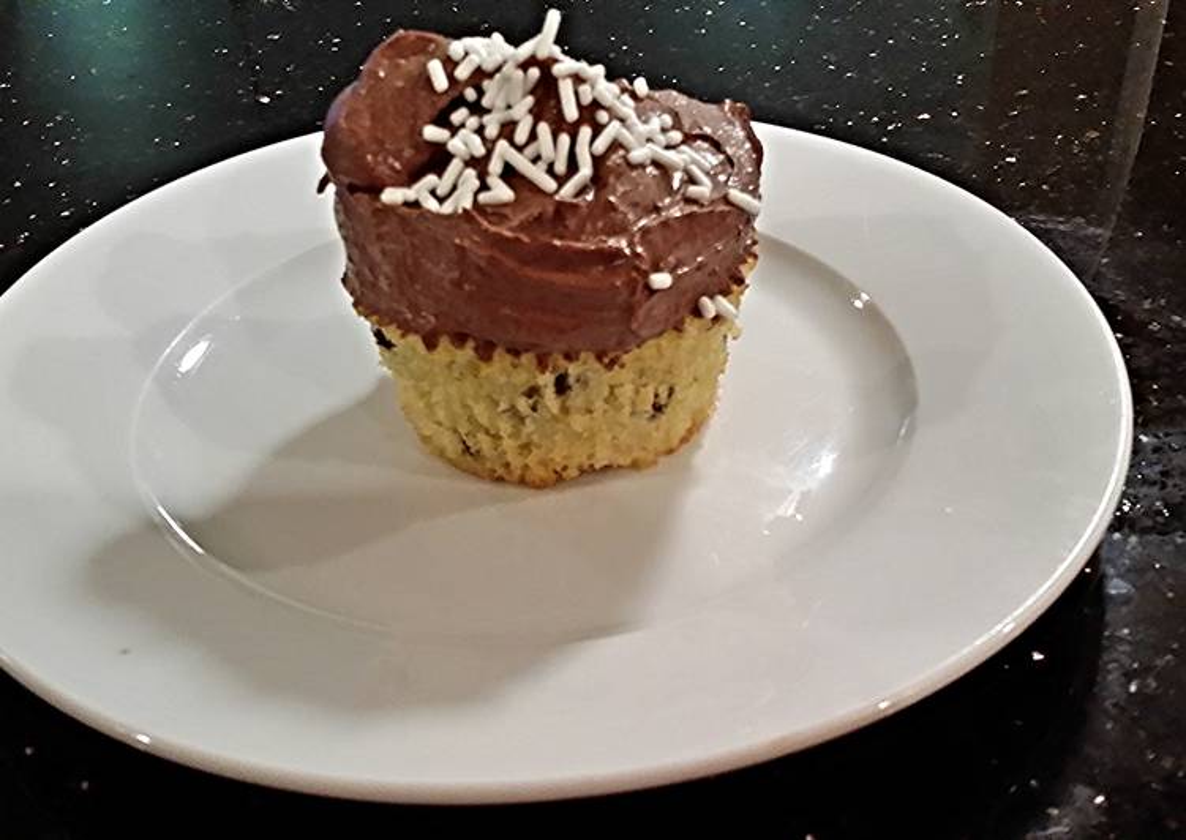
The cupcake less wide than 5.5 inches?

Yes

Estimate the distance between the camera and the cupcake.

~13 inches

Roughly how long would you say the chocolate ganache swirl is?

~3 inches

